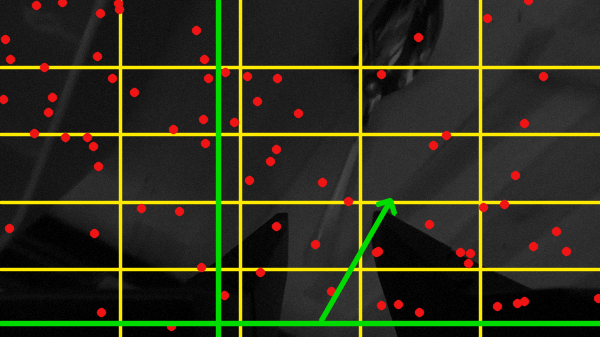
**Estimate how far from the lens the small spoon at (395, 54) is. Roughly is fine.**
about 13cm

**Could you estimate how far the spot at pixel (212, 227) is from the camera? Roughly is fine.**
about 20cm

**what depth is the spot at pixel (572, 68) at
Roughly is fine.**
about 13cm

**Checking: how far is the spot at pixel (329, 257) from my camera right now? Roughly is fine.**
about 20cm

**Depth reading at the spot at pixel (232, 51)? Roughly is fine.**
about 15cm

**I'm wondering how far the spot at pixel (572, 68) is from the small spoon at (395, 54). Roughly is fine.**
about 7cm

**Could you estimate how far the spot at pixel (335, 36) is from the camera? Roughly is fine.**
about 14cm

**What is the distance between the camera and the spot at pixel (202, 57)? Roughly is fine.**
about 15cm

